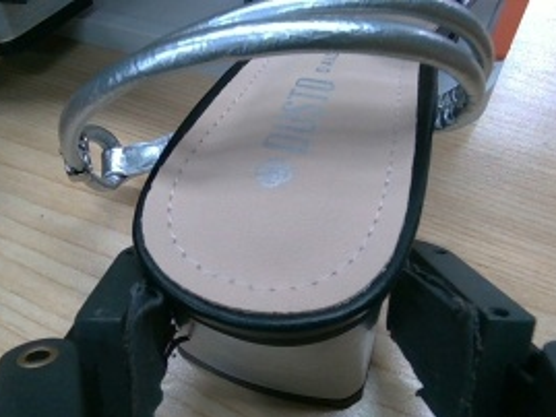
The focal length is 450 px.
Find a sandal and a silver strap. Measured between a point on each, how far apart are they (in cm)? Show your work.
Sandal: at (282, 201), depth ≈ 7.2 cm
Silver strap: at (385, 27), depth ≈ 6.2 cm
Difference in the image plane ≈ 2.7 cm
Depth difference = 7.2 - 6.2 = 1.0 cm
Distance = √(difference in the image plane² + depth difference²) = √(2.7² + 1.0²) = 2.9 cm
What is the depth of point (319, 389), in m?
0.090
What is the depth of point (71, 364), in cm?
6.4
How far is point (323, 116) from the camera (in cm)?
8.3
